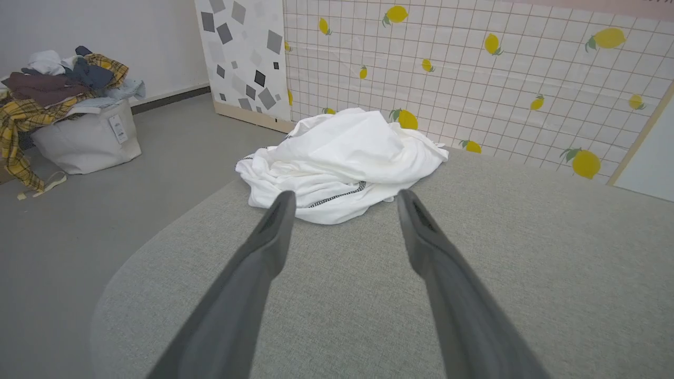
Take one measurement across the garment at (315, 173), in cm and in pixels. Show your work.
True size ≈ 24.7 cm
Endpoints: (248, 201), (418, 131)
Apparent size = √((418 - 248)² + (201 - 131)²) = 184 px
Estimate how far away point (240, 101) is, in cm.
137.0
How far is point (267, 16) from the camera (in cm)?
104.9
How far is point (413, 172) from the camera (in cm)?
33.1
